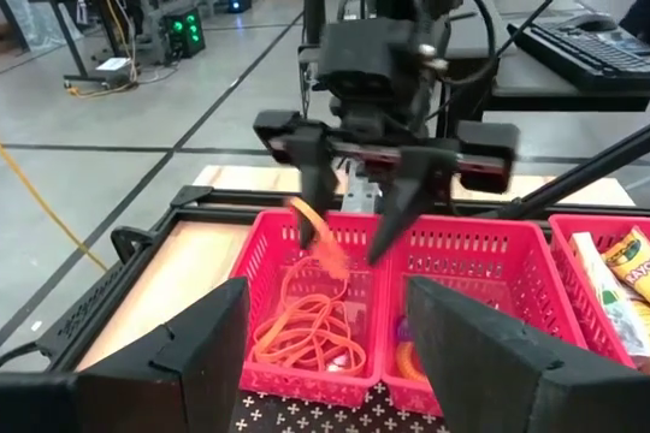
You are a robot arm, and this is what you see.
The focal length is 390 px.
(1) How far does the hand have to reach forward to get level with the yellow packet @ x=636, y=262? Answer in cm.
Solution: 14.8 cm.
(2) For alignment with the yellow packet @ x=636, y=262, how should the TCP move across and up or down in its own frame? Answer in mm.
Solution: Right by 229 mm, down by 65 mm.
